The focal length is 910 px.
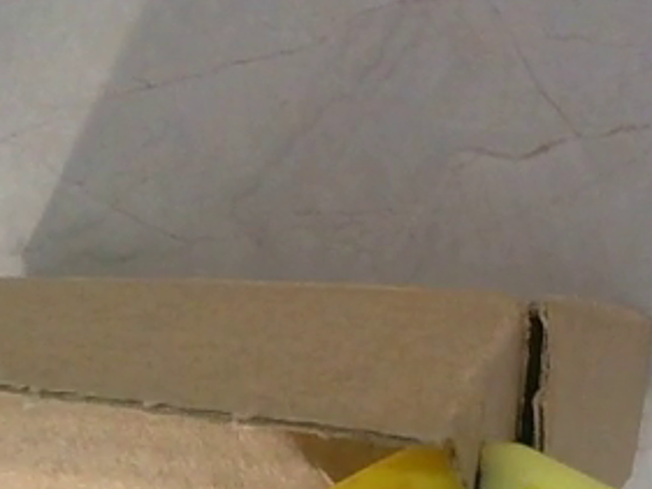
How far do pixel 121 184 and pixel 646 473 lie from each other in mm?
179

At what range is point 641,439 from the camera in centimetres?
23.6

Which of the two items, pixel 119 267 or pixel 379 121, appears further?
pixel 119 267

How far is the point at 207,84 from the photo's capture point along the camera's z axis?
284 mm

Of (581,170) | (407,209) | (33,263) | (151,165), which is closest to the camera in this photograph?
(581,170)

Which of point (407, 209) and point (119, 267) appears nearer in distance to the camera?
point (407, 209)

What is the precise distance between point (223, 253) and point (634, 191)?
12.4 cm

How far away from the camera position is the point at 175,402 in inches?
3.56

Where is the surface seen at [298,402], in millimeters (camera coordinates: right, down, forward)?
(-2, 14, 87)

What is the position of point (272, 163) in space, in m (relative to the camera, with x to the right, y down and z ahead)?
(-0.015, -0.025, 0.276)

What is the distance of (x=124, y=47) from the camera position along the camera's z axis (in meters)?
0.29

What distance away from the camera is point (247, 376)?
94 mm

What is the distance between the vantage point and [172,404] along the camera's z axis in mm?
90

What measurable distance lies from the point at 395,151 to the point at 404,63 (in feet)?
0.08

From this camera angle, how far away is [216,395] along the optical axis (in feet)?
0.30

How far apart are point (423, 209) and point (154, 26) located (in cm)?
10.5

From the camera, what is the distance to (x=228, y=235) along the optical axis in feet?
0.93

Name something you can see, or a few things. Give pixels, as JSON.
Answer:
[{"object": "box", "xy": [140, 362]}]
